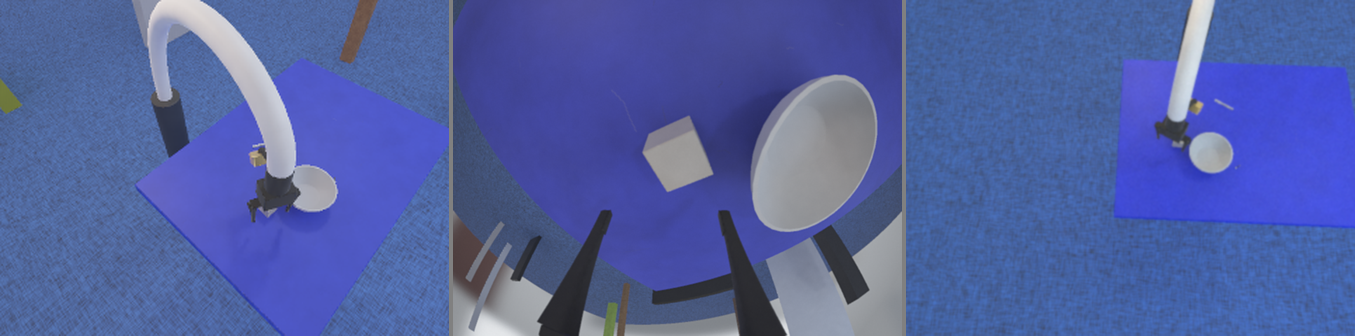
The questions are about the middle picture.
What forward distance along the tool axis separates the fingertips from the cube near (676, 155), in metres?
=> 0.006 m
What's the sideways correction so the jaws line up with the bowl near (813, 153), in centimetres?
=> right 12.8 cm
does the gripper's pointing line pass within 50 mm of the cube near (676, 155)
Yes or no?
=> yes
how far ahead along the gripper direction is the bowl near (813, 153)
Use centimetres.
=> 3.4 cm
